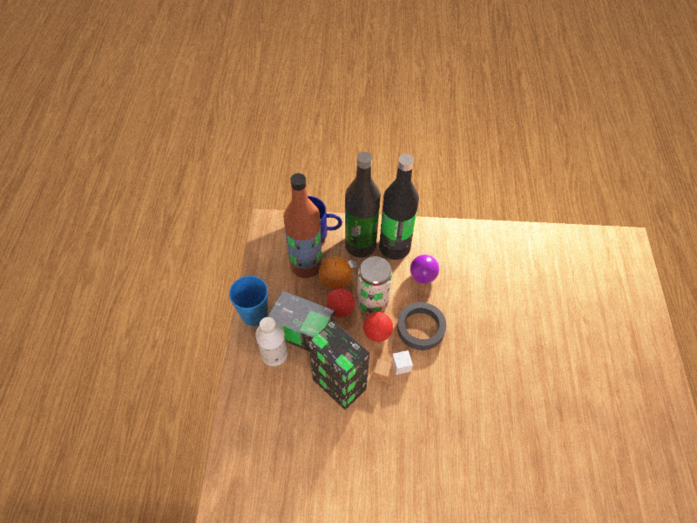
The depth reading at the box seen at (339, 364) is 106 centimetres.
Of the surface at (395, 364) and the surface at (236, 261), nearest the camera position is the surface at (395, 364).
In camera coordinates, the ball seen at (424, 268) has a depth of 131 centimetres.
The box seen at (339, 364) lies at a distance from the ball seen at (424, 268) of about 36 centimetres.
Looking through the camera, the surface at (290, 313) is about 123 centimetres away.
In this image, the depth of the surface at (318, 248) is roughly 130 centimetres.
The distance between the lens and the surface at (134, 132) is 270 centimetres.
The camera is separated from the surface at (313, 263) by 133 centimetres.
